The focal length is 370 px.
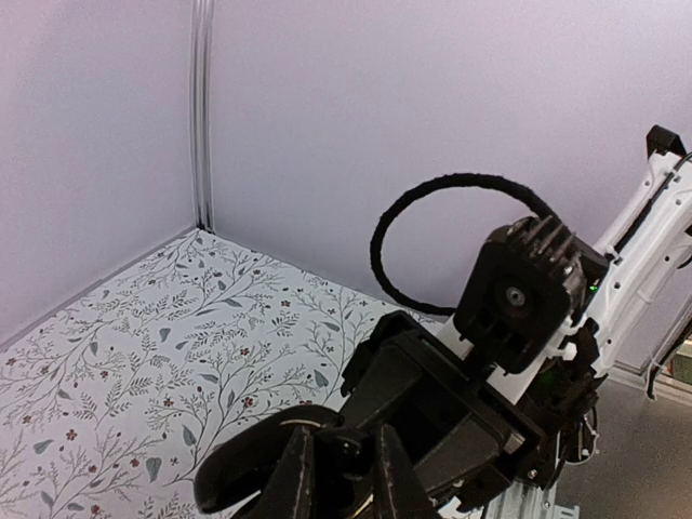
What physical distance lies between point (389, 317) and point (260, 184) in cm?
62.5

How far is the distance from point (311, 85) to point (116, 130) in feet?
1.192

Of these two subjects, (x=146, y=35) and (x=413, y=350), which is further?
(x=146, y=35)

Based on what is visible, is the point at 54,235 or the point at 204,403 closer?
the point at 204,403

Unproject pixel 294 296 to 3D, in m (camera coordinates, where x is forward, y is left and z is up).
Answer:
(0.639, 0.085, -0.073)

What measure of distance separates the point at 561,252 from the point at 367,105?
1.772 feet

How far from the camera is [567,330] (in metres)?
0.120

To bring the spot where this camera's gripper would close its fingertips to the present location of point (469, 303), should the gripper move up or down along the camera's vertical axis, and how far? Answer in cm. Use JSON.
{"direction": "up", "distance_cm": 3.5}

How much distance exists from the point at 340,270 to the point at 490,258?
643 millimetres

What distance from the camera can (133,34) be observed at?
1.645 ft

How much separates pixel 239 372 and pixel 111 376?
18.8cm

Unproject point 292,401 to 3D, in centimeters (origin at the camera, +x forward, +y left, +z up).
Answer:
(45.3, 6.6, -19.1)

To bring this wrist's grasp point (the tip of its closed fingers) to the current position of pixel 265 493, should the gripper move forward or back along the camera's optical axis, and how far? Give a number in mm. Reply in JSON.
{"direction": "back", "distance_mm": 32}

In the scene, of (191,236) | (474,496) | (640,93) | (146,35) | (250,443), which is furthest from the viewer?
(191,236)

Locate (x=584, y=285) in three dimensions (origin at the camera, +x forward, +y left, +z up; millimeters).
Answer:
(99, -75, -10)

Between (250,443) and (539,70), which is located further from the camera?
(539,70)

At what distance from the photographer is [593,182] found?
469 millimetres

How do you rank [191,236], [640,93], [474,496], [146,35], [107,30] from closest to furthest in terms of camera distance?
[474,496]
[640,93]
[107,30]
[146,35]
[191,236]

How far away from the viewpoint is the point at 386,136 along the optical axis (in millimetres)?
589

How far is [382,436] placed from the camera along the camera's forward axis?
8.5 cm

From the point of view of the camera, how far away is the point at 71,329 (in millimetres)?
485

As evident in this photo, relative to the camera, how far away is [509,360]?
0.387 feet

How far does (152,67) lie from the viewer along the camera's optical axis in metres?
0.571

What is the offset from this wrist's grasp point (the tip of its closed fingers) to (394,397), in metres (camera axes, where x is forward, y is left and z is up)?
(0.042, -0.019, -0.003)

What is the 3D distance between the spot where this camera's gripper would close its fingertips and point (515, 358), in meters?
0.066

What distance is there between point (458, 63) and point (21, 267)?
2.511 ft

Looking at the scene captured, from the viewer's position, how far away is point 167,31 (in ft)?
1.847
